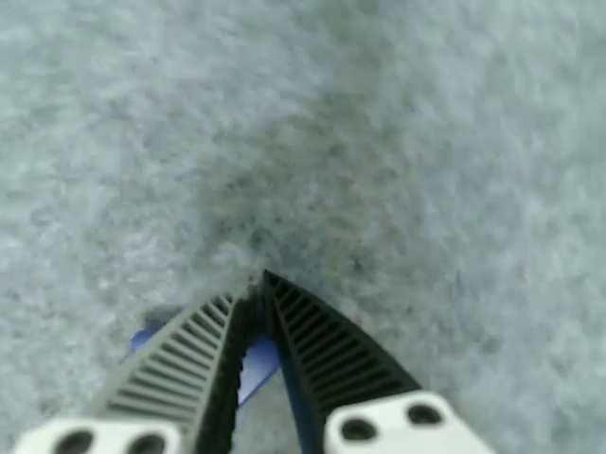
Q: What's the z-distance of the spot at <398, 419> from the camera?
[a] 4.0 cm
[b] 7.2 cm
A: b
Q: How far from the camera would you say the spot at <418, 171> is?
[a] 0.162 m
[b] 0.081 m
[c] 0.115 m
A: c
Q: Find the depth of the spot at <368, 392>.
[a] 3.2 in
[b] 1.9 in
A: a
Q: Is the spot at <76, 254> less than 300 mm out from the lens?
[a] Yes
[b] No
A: a
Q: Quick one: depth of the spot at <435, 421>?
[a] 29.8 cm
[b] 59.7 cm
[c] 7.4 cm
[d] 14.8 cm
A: c
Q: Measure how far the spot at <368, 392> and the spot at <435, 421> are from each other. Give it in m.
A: 0.013 m
